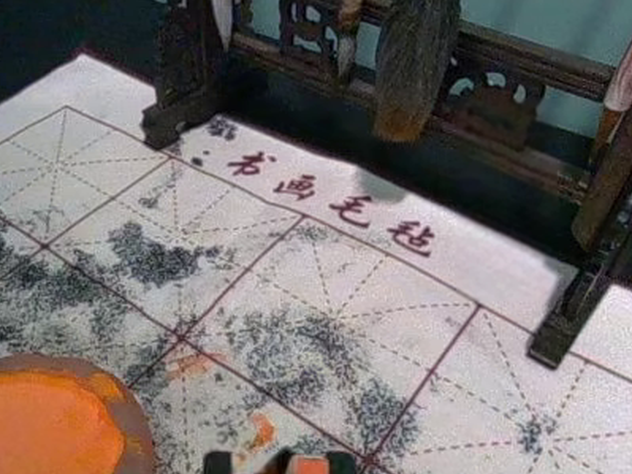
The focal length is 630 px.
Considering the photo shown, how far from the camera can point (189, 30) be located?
1.186ft

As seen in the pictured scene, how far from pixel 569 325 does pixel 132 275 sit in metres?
0.201

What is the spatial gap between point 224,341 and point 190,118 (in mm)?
170

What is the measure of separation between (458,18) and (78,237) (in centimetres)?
21.3

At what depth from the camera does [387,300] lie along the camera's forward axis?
0.298 metres

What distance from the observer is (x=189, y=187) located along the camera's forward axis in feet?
1.171

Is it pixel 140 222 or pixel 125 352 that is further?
pixel 140 222

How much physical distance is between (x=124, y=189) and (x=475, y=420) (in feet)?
0.742

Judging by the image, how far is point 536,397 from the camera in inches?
10.45

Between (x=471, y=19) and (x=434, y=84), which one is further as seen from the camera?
(x=471, y=19)

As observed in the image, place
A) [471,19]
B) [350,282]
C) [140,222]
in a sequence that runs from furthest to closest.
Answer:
1. [471,19]
2. [140,222]
3. [350,282]

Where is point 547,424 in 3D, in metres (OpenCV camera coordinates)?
(0.092, 0.076, 0.256)

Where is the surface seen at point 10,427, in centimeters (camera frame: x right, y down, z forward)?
(-11.7, 7.3, 22.4)

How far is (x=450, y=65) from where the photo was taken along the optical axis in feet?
0.947

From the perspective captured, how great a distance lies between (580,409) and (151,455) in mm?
174

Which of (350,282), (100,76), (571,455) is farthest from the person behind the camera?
(100,76)

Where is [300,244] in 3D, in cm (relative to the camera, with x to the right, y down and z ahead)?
(-0.9, 0.4, 32.3)

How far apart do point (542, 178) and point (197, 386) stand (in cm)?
17.5

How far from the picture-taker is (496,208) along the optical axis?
1.140 ft

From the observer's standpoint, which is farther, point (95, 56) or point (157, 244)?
point (95, 56)

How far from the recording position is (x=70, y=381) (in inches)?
9.39

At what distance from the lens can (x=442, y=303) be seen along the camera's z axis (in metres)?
0.298

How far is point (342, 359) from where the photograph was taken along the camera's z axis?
0.899ft
